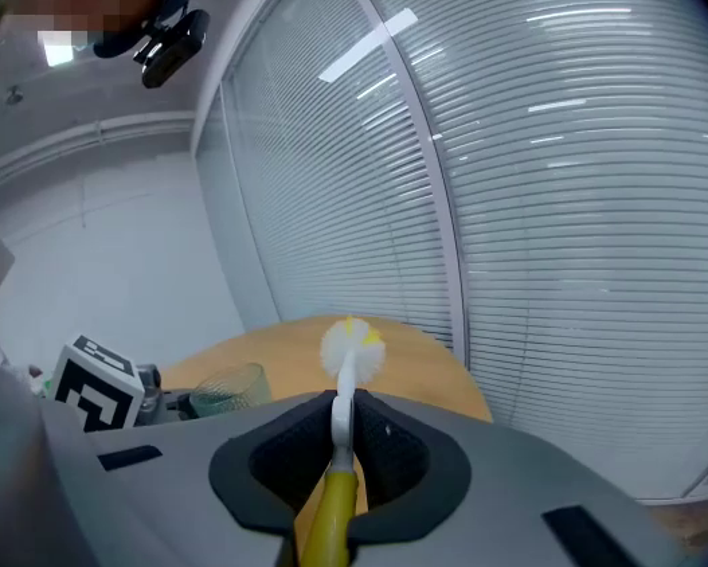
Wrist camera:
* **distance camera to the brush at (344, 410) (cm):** 9.3
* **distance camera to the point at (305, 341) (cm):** 60.0
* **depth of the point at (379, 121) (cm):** 45.4
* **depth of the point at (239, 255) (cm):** 132.4
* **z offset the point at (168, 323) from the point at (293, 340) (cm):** 87.0
